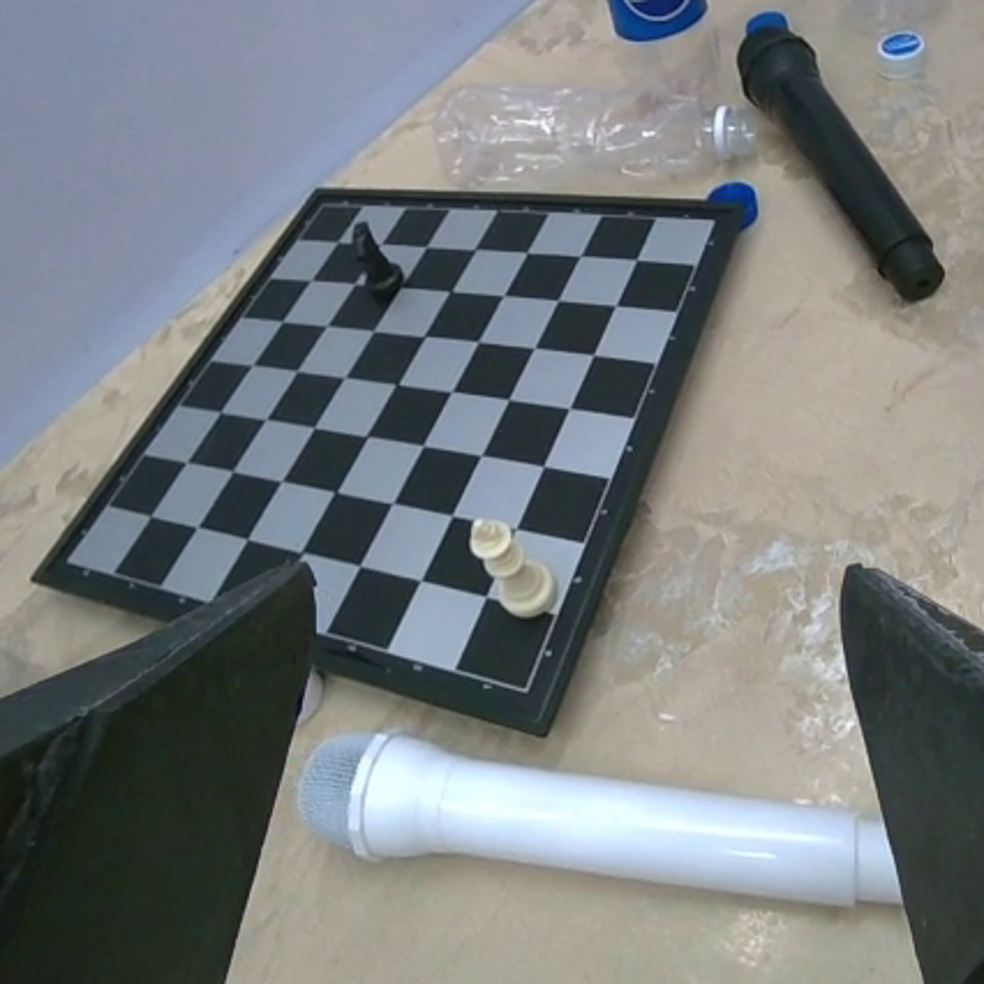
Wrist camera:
If the white microphone at pixel column 382, row 793 is nudged a bit to the left in the camera view, does the horizontal gap between it and the cap at pixel column 899, row 49 shrink? Return JSON. -> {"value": "no"}
In this photo, which edge of the cap at pixel column 899, row 49 faces toward the white microphone at pixel column 382, row 793: left or right? Return JSON. -> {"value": "left"}
Placing a thin print of this photo face down on a lightbox and looking down through the paper, which side would the black microphone at pixel column 781, row 84 appear on: right or left? Return JSON. -> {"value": "left"}
Nudge the black microphone at pixel column 781, row 84 a little leftward in the picture: are the bottle at pixel column 500, row 135 and the black microphone at pixel column 781, row 84 then closer together or further apart? Return JSON. -> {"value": "closer together"}
Leaving out the nearer of the bottle at pixel column 500, row 135 and the white microphone at pixel column 382, row 793 to the camera, is the white microphone at pixel column 382, row 793 the one left? Return JSON. -> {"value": "no"}
